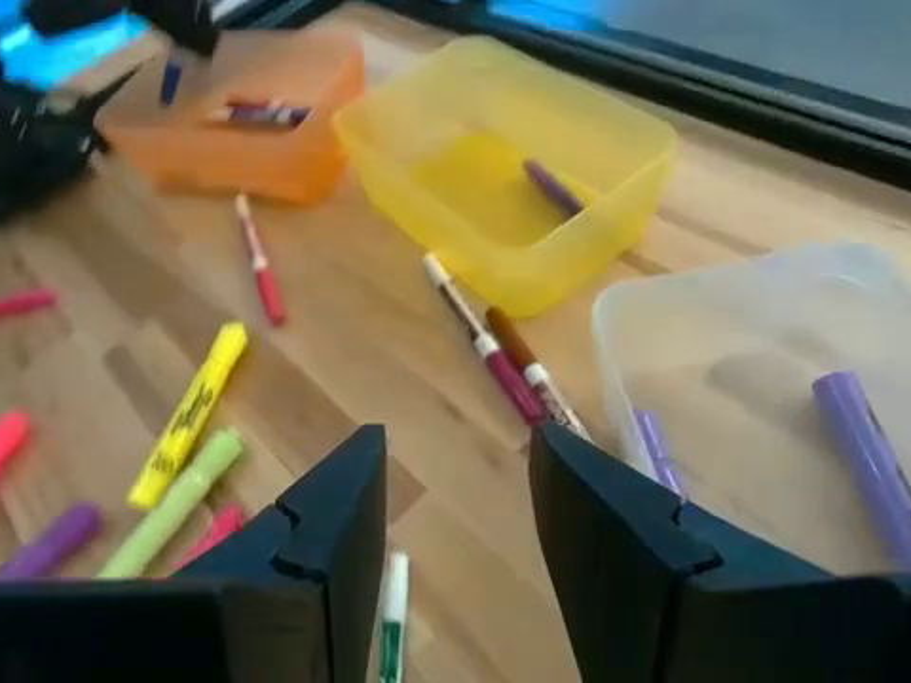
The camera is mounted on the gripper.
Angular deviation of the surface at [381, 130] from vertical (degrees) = 6 deg
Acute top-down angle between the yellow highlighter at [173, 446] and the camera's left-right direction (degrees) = 75 deg
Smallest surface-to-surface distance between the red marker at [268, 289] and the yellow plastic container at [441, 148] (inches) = 3 in
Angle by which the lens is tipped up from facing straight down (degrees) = 37 deg
